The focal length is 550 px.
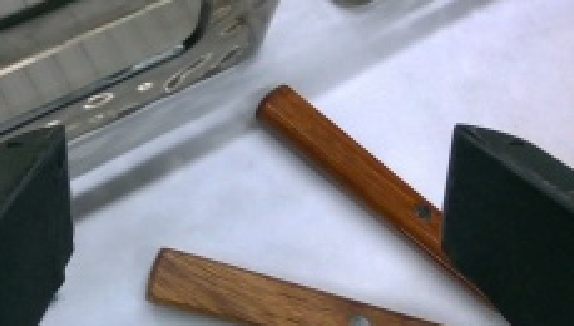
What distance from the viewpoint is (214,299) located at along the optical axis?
156 mm

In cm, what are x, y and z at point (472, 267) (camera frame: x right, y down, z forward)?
(3.1, 1.7, 9.8)

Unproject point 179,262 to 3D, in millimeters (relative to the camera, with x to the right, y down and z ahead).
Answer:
(-31, 29, 157)

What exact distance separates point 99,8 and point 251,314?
94 millimetres

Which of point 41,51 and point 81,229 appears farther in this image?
point 81,229

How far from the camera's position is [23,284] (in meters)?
0.075

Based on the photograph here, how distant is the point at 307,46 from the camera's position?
0.666 feet

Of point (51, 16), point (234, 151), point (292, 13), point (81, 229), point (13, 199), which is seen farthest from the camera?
point (292, 13)

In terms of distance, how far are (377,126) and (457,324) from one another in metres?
0.069

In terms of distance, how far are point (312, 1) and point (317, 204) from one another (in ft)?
0.264

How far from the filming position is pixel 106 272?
16.0cm

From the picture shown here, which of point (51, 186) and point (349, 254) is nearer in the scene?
point (51, 186)

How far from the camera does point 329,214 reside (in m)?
0.184

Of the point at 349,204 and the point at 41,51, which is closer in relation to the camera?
the point at 41,51

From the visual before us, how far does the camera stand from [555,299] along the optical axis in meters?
0.082

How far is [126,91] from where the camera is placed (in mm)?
155

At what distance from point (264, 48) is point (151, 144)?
5.6cm

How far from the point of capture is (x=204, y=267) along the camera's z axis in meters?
0.158

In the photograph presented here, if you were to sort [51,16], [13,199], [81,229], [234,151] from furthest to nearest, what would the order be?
[234,151] → [81,229] → [51,16] → [13,199]

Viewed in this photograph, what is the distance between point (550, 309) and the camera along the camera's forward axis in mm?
83

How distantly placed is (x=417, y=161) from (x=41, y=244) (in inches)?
5.68

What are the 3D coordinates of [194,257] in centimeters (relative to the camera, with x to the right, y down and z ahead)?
(-2.7, 2.7, 15.9)
